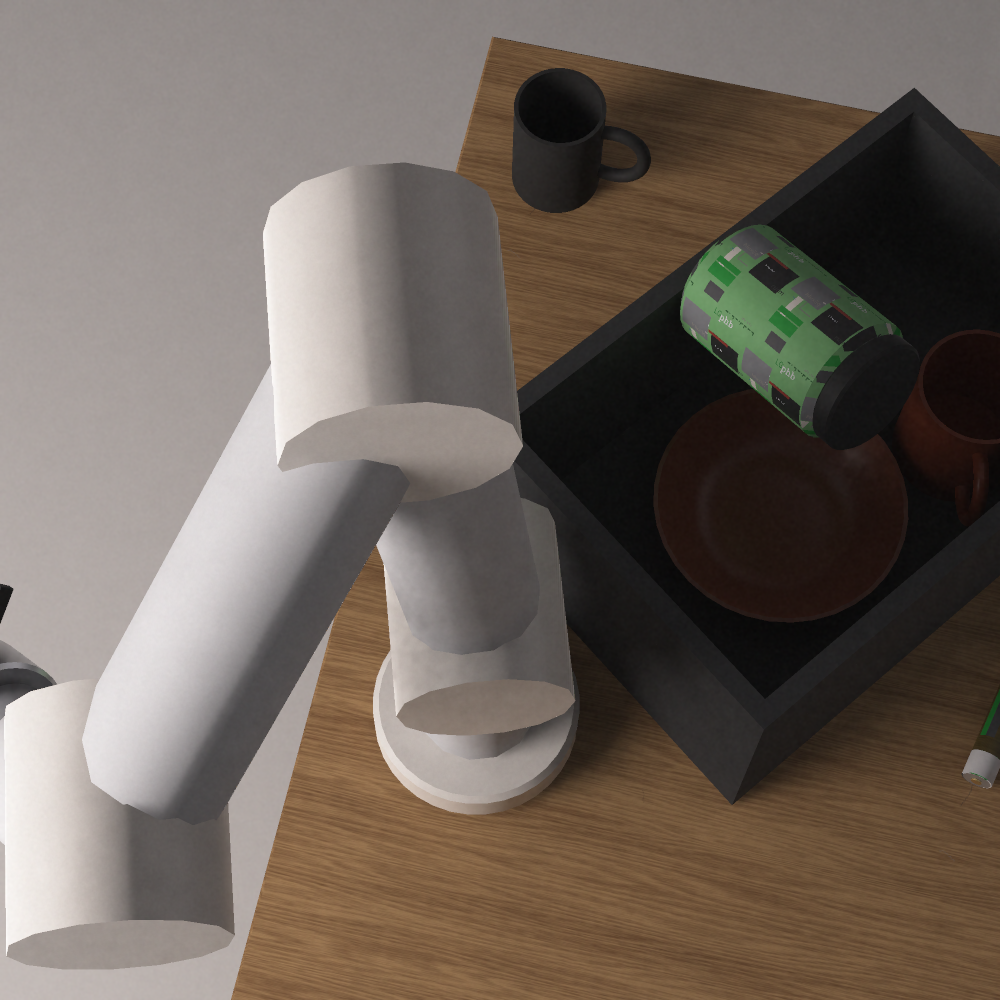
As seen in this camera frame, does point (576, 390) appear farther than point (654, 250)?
No

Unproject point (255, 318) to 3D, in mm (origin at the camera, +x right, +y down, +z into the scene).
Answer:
(-271, -201, 2424)

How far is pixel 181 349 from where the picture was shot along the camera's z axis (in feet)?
7.899

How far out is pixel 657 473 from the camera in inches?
58.35

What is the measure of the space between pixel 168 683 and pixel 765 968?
0.584 meters

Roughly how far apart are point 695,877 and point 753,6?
145.0 centimetres

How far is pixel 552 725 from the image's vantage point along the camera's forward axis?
55.88 inches

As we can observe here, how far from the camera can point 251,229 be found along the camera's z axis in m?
2.467

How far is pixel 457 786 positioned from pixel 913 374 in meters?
0.389

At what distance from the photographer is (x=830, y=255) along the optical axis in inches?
61.52

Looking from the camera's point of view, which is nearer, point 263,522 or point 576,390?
point 263,522

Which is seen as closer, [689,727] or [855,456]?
[689,727]

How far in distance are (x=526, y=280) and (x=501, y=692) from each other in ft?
1.461

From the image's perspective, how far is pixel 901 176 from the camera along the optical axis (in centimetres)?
151.2

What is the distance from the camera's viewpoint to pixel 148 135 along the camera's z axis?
2.514 metres

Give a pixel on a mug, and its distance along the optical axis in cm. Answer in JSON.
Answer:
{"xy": [565, 119], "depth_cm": 160.4}

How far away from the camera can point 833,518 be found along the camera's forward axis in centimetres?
150.9

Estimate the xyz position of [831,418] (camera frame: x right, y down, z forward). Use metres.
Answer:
(0.201, -0.049, 1.324)

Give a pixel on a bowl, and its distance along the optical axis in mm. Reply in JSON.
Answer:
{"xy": [777, 512], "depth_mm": 1510}
